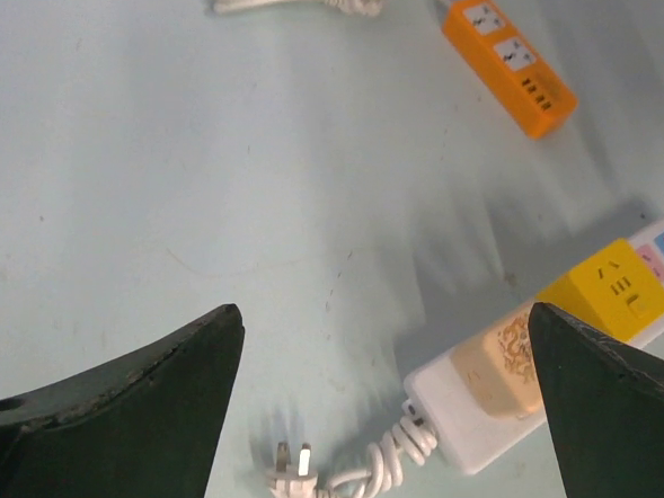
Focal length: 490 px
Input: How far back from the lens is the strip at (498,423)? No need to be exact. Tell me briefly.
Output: The strip at (498,423) has a depth from the camera of 33 cm.
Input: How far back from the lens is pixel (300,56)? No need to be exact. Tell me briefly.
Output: Pixel (300,56) has a depth from the camera of 47 cm.
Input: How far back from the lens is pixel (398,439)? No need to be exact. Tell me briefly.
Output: Pixel (398,439) has a depth from the camera of 32 cm.
